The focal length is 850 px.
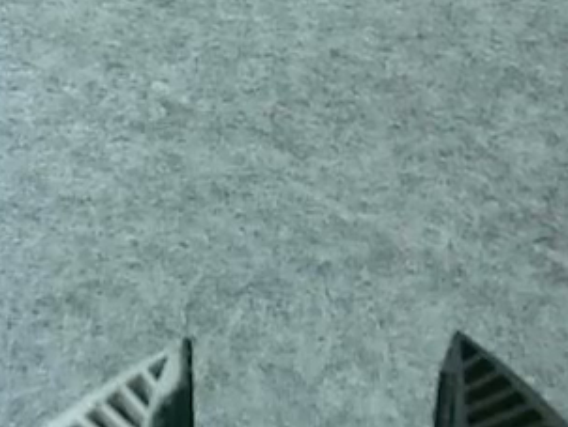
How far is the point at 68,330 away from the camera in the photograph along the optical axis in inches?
9.06

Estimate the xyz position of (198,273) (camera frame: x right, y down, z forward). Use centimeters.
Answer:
(-2.4, 1.7, 23.9)

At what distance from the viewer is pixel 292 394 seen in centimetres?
22.2

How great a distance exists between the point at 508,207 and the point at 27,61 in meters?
0.16

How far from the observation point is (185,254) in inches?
9.55

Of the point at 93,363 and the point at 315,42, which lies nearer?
the point at 93,363

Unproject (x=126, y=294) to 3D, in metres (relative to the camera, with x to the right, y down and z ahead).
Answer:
(-0.044, 0.023, 0.235)

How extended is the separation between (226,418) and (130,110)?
0.11 m

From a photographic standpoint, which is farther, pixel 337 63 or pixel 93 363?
pixel 337 63

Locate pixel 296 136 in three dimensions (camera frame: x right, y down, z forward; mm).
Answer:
(4, -25, 273)

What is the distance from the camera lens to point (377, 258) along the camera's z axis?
0.25 metres

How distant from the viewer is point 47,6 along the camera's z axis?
29.8cm

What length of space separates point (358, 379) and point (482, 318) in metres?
0.04

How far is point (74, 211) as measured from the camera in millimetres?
249

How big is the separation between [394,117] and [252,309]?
0.09 meters

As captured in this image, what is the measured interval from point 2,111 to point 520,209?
0.544ft

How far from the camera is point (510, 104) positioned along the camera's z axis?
0.978ft

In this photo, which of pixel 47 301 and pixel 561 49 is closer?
pixel 47 301

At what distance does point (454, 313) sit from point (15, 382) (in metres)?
0.12

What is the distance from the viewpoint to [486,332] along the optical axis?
0.24 meters

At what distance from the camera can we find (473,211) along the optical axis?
26.2cm
